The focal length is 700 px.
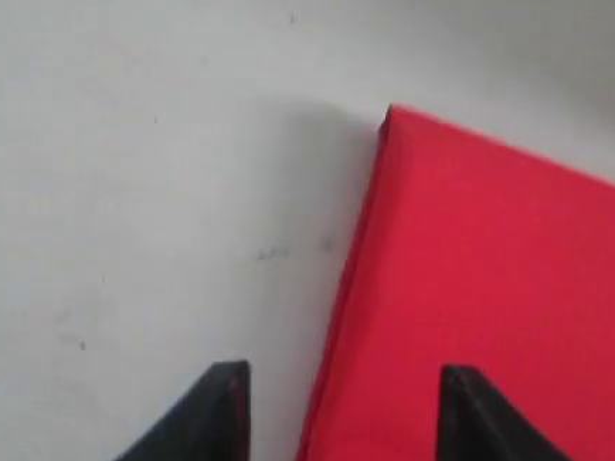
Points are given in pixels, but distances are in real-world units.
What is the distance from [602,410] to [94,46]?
26.7 centimetres

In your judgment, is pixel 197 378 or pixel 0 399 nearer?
pixel 197 378

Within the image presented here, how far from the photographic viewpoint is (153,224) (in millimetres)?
284

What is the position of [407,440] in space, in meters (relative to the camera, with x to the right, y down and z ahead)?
(0.035, 0.073, 0.242)

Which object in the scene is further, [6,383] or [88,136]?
[88,136]

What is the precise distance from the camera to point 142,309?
0.865 ft

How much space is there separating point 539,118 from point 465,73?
4.6 centimetres

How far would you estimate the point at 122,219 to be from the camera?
11.11 inches

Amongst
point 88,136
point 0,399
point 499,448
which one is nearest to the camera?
point 499,448

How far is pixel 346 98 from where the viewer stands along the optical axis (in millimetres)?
342

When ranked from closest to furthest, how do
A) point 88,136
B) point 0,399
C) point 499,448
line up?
point 499,448 → point 0,399 → point 88,136

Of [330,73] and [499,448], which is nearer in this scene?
[499,448]

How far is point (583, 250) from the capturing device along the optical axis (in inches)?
11.83

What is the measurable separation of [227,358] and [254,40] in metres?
0.167

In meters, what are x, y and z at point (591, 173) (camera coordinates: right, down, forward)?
(0.145, -0.029, 0.350)

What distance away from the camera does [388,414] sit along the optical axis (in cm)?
24.5

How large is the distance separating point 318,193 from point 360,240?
0.036 meters

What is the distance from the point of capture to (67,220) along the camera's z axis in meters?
0.277

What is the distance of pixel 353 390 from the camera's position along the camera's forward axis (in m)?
0.244

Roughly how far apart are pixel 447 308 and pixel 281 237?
75mm

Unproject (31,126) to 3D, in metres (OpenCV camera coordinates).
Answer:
(-0.113, -0.043, 0.297)

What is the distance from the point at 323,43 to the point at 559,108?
13.1 centimetres

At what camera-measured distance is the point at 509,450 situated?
10.1 centimetres
